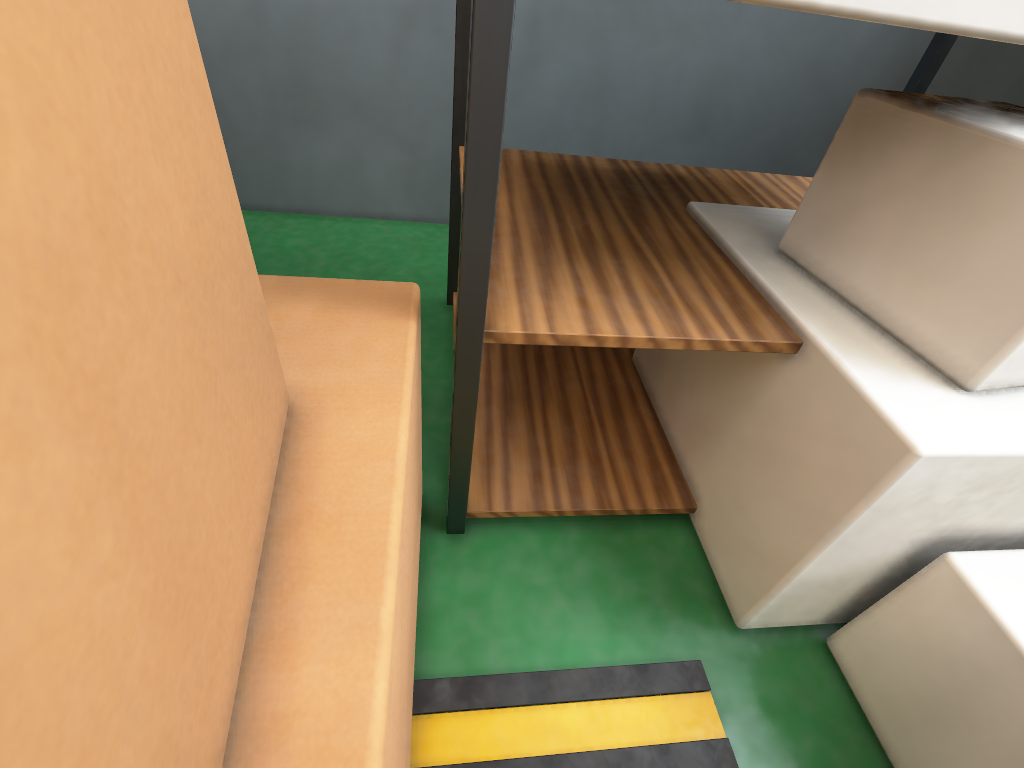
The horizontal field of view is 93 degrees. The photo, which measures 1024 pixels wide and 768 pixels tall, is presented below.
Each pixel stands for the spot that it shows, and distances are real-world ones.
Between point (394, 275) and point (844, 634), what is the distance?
5.420 feet

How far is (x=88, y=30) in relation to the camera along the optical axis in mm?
199

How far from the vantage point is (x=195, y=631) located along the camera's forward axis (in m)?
0.27

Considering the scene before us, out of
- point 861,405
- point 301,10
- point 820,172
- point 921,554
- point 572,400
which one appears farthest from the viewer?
point 301,10

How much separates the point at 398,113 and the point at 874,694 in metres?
2.19

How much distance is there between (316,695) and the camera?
13.31 inches

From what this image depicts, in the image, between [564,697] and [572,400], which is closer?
[564,697]

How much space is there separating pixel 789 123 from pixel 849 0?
196.1cm

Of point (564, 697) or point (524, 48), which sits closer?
point (564, 697)

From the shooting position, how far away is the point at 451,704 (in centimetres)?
80.4

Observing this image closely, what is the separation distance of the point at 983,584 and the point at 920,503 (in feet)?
0.52

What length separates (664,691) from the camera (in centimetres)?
85.6

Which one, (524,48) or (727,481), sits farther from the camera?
(524,48)

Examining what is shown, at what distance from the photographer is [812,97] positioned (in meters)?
2.00

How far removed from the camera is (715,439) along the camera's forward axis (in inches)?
41.26

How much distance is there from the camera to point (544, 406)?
1303 mm

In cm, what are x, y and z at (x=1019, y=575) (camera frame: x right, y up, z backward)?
(75.4, -28.5, -72.2)

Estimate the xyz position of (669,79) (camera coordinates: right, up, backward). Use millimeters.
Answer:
(617, 1192, -1901)

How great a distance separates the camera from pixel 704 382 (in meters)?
1.10

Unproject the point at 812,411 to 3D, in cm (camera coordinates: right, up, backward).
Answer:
(48.2, -4.4, -77.9)

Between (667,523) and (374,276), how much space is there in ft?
4.31

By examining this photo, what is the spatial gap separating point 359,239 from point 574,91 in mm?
1034

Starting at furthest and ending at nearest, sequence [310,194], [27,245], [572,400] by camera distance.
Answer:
[310,194]
[572,400]
[27,245]
